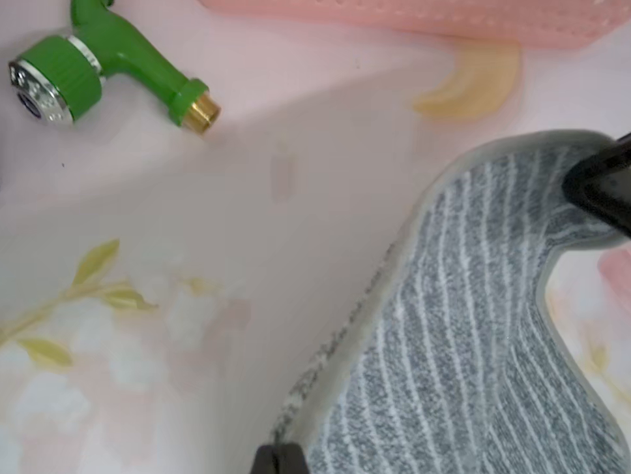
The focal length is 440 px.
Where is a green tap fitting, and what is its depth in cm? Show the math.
Position in the image: (59, 71)
Edges: (32, 114), (151, 45)
Size in the image = √((151 − 32)² + (114 − 45)²) = 138 px
Real size ≈ 7.0 cm
Depth = focal length × real size ÷ size in the image = 440 × 7.0 ÷ 138 = 22.3 cm
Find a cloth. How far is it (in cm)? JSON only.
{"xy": [459, 435], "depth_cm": 20.2}
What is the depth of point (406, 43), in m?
0.315
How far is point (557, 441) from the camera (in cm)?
22.9
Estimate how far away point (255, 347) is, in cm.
24.3
